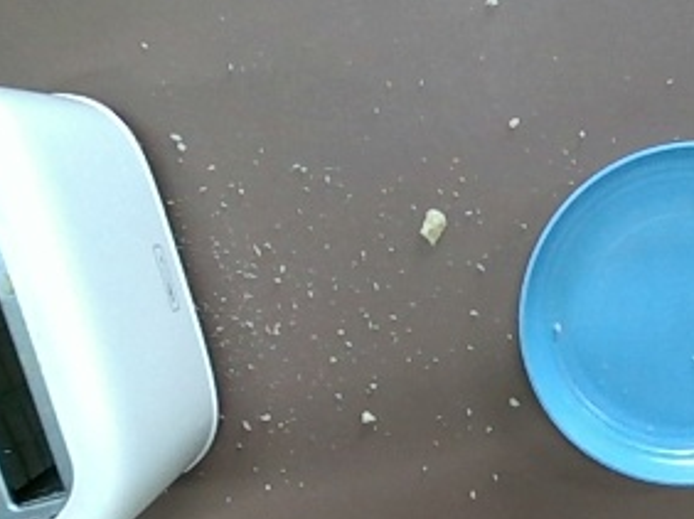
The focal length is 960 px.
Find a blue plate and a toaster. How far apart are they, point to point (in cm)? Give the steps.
Blue plate: pixel (692, 289), depth ≈ 55.6 cm
Toaster: pixel (11, 212), depth ≈ 40.2 cm
Offset across the image ≈ 32.7 cm
Depth offset = 55.6 - 40.2 = 15.4 cm
Straight-line distance = √(offset across the image² + depth offset²) = √(32.7² + 15.4²) = 36.1 cm
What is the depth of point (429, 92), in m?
0.547
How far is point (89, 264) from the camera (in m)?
0.430
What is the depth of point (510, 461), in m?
0.580
